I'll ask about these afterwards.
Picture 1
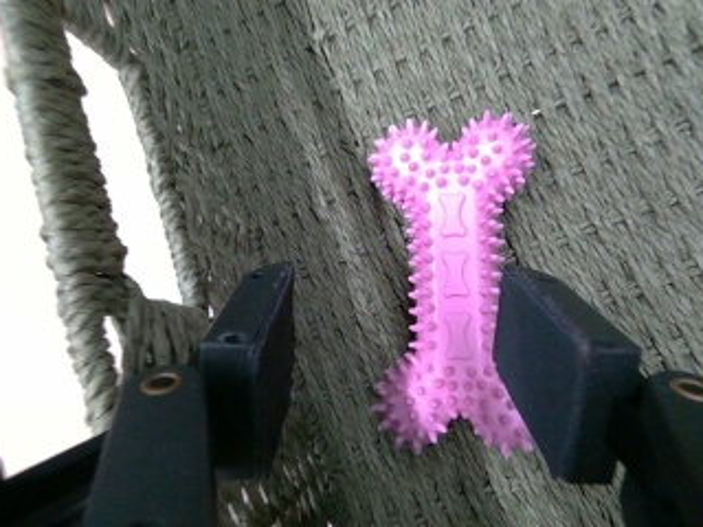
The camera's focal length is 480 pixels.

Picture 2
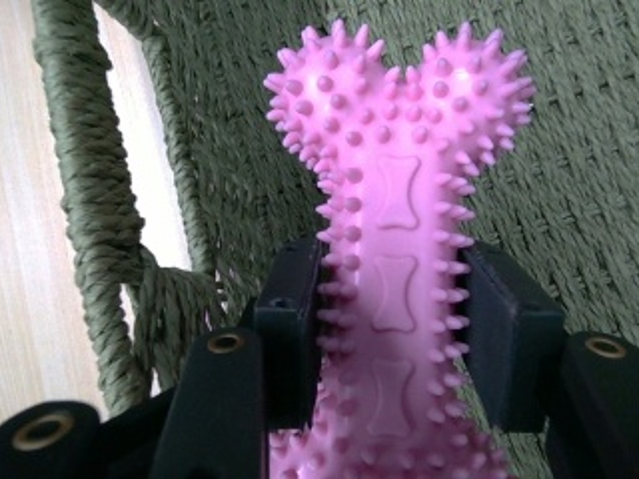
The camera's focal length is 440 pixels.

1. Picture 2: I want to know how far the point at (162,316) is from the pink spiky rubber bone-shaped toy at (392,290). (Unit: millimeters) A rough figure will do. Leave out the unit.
54
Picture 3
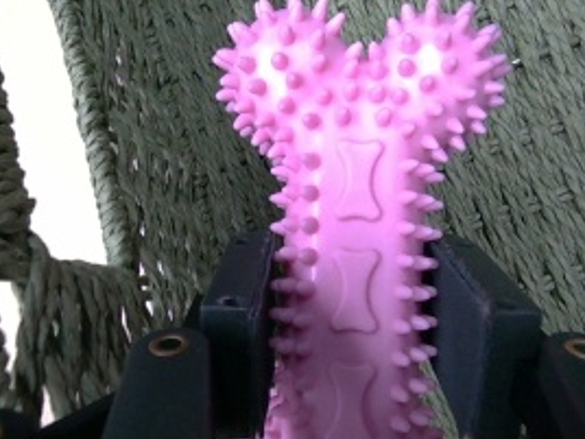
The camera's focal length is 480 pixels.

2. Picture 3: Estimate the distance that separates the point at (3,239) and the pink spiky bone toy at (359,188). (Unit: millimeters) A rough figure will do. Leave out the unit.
59
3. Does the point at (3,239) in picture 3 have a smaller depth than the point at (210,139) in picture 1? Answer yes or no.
Yes.
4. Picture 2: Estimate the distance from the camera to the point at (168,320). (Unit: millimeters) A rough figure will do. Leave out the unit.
100
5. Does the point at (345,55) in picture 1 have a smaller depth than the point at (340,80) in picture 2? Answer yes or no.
No.
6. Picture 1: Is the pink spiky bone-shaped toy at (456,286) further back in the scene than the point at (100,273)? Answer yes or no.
Yes.
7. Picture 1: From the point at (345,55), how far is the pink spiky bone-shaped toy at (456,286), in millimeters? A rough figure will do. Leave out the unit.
118
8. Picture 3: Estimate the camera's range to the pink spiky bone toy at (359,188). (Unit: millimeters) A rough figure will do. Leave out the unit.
74
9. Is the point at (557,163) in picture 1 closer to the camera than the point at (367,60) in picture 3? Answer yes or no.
No.
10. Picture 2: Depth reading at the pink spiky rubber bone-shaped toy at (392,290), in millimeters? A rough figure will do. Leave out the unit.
73
